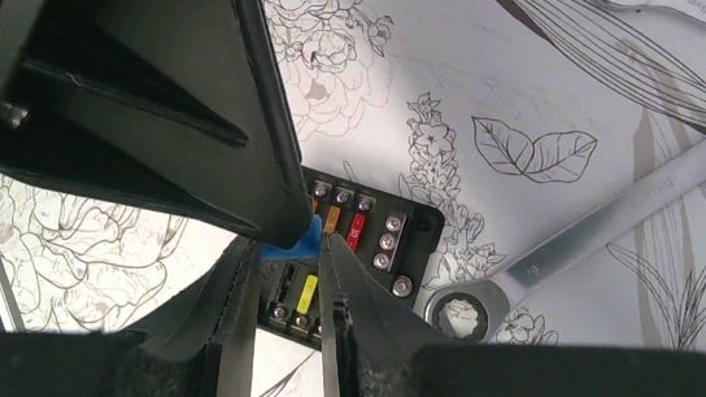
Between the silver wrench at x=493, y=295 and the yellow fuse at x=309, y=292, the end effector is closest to the yellow fuse.
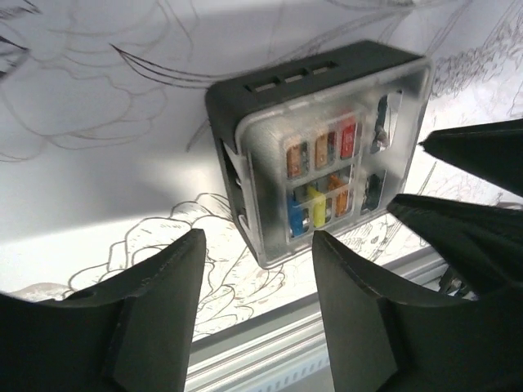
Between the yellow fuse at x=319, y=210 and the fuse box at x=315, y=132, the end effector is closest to the yellow fuse.
